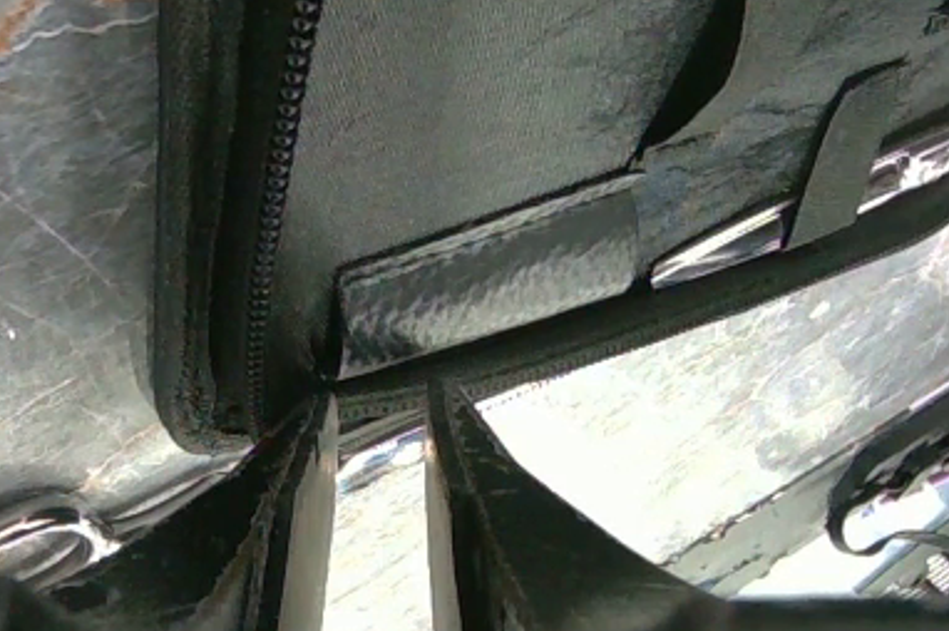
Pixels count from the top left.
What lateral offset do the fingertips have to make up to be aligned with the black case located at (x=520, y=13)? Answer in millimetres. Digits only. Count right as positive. 18
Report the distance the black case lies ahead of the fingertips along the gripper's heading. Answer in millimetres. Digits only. 16
